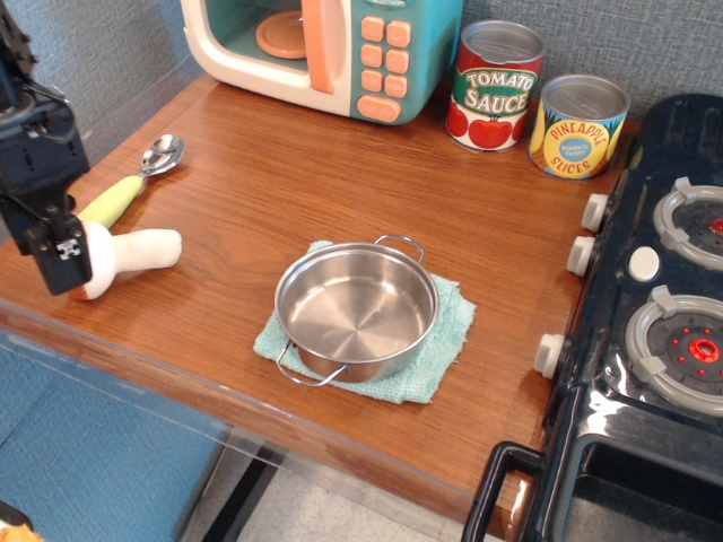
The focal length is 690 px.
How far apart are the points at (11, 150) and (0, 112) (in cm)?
2.1
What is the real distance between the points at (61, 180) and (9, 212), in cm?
6.2
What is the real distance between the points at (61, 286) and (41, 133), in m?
0.091
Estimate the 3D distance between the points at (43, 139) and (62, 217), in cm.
4.4
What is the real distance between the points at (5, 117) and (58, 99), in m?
0.034
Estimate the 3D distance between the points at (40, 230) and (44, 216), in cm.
1.8
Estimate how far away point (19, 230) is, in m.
0.442
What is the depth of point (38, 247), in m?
0.383
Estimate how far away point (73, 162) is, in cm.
40.1
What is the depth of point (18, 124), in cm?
37.2
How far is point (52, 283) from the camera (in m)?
0.402
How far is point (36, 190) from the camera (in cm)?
38.9
